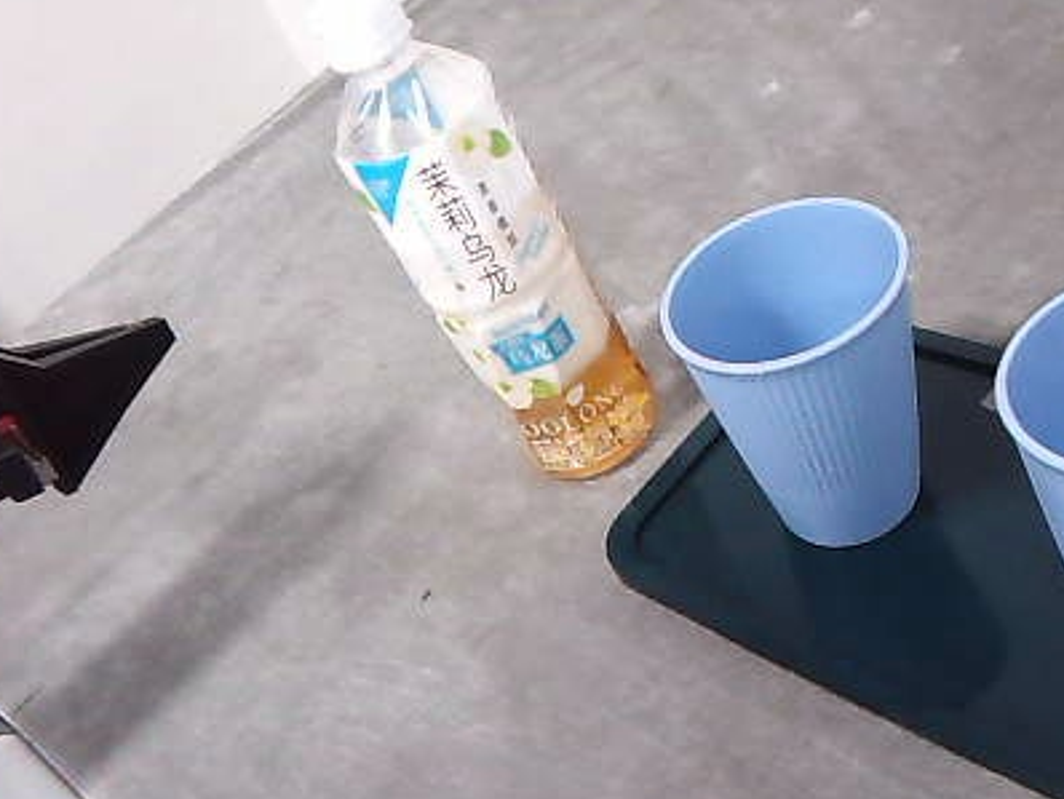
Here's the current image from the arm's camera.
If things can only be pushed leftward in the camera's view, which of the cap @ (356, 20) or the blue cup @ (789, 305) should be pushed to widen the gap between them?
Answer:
the cap
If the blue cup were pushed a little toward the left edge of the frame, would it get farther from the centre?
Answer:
no
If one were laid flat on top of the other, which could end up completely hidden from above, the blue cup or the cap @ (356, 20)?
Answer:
the cap
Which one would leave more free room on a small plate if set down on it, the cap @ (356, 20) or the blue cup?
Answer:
the cap
